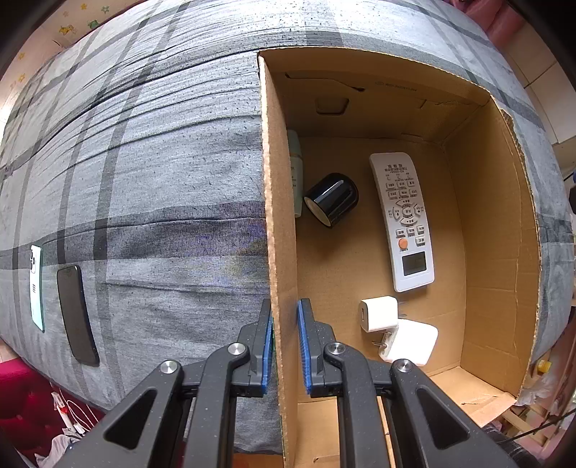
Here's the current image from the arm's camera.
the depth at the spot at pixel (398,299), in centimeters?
Depth: 19.7 cm.
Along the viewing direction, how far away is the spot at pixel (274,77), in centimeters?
Around 12.7 cm.
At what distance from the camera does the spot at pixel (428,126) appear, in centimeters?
It's about 17.6 cm away.
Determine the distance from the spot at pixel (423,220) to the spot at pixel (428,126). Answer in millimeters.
roughly 108 mm
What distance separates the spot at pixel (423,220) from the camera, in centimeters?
Somewhere near 18.3 cm.
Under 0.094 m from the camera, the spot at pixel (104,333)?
Nope
